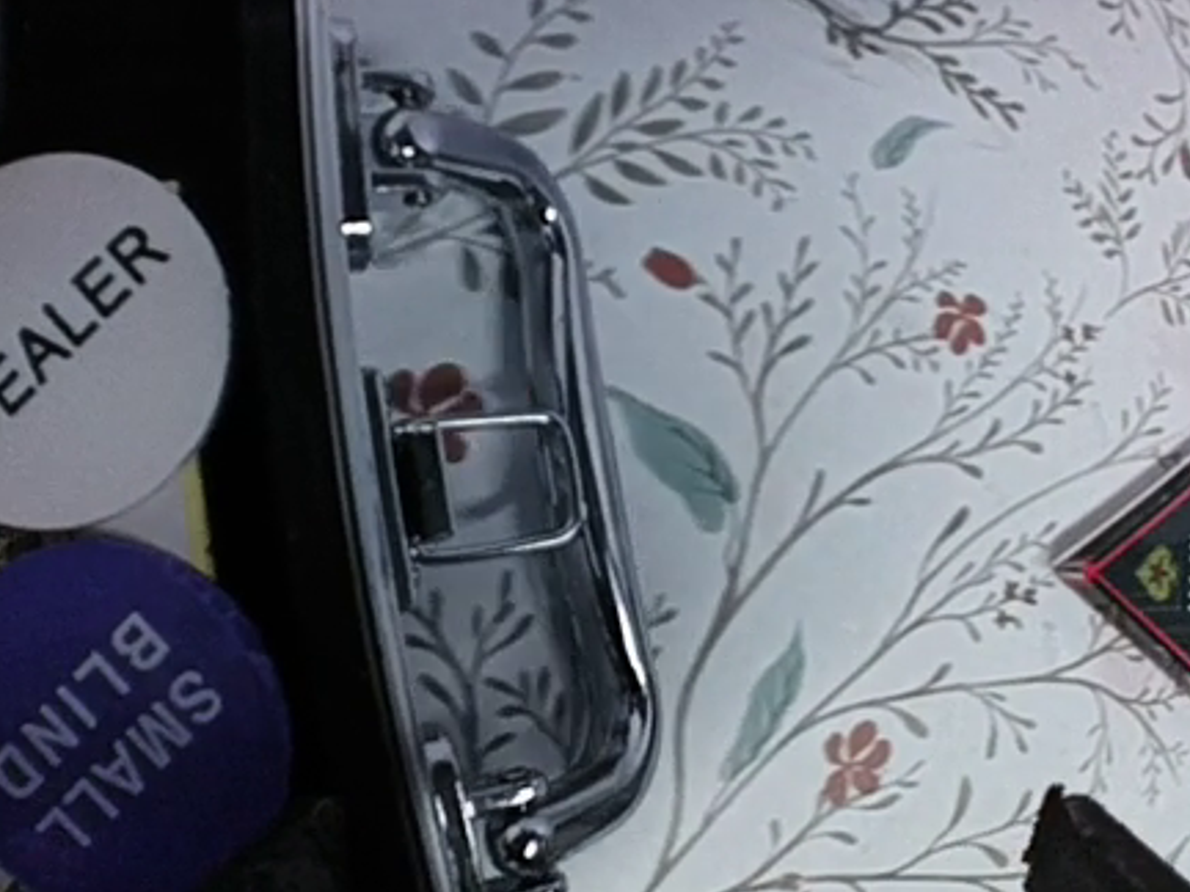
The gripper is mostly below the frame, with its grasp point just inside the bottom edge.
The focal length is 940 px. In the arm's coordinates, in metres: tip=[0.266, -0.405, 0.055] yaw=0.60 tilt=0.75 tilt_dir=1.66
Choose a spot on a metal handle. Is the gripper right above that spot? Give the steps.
Metal handle: pixel (544, 529)
Where the gripper would land: (578, 773)
Gap right in the picture ≈ -0.003 m
Gap up in the picture ≈ 0.037 m
Picture right, in the arm's axes = (cos(yaw), sin(yaw)) = (cos(0.60), sin(0.60)) = (0.825, 0.565)
Picture up, in the arm's axes = (-sin(yaw), cos(yaw)) = (-0.565, 0.825)
Move = gap right * picture right + gap up * picture up = -0.003 * (0.825, 0.565) + 0.037 * (-0.565, 0.825) = (-0.023, 0.029) m
Goal = tip + move = (0.266, -0.405) + (-0.023, 0.029) = (0.243, -0.376) m
Distance to move = sqrt((-0.023)^2 + 0.029^2) = 0.037 m
Lined up (within 0.02 m)? 0.037 >= 0.02, so no
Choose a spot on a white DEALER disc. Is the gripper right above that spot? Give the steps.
White DEALER disc: pixel (56, 340)
Where the gripper would land: (578, 773)
Gap right in the picture ≈ -0.074 m
Gap up in the picture ≈ 0.055 m
Picture right, in the arm's axes = (cos(yaw), sin(yaw)) = (cos(0.60), sin(0.60)) = (0.825, 0.565)
Picture up, in the arm's axes = (-sin(yaw), cos(yaw)) = (-0.565, 0.825)
Move = gap right * picture right + gap up * picture up = -0.074 * (0.825, 0.565) + 0.055 * (-0.565, 0.825) = (-0.092, 0.004) m
Goal = tip + move = (0.266, -0.405) + (-0.092, 0.004) = (0.174, -0.401) m
Distance to move = sqrt((-0.092)^2 + 0.004^2) = 0.092 m
Lined up (within 0.02 m)? 0.092 >= 0.02, so no
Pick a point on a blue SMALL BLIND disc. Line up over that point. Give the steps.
Blue SMALL BLIND disc: pixel (100, 725)
Where the gripper would land: (578, 773)
Gap right in the picture ≈ -0.065 m
Gap up in the picture ≈ 0.011 m
Picture right, in the arm's axes = (cos(yaw), sin(yaw)) = (cos(0.60), sin(0.60)) = (0.825, 0.565)
Picture up, in the arm's axes = (-sin(yaw), cos(yaw)) = (-0.565, 0.825)
Move = gap right * picture right + gap up * picture up = -0.065 * (0.825, 0.565) + 0.011 * (-0.565, 0.825) = (-0.060, -0.028) m
Goal = tip + move = (0.266, -0.405) + (-0.060, -0.028) = (0.206, -0.433) m
Distance to move = sqrt((-0.060)^2 + (-0.028)^2) = 0.066 m
Lined up already (within 0.02 m)? 0.066 >= 0.02, so no
